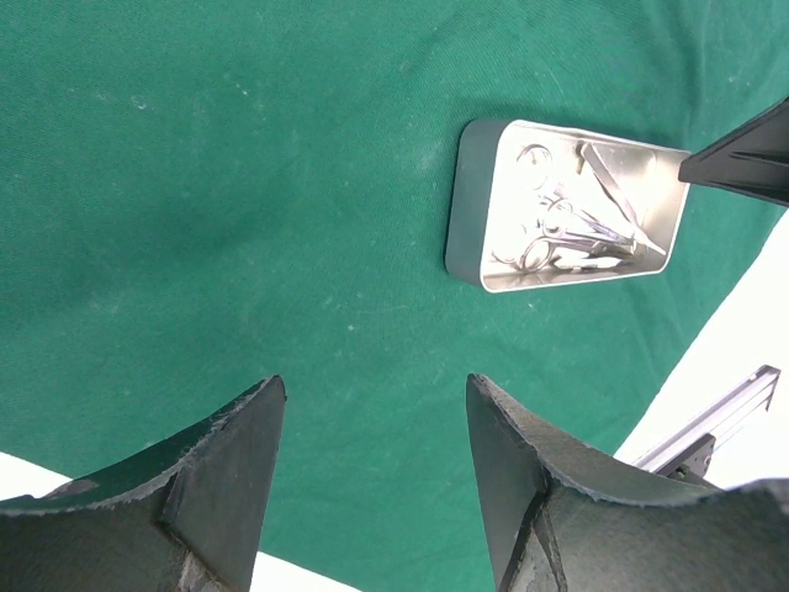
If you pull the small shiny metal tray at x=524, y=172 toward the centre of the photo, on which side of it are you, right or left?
left
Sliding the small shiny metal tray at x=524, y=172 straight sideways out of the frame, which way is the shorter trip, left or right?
right
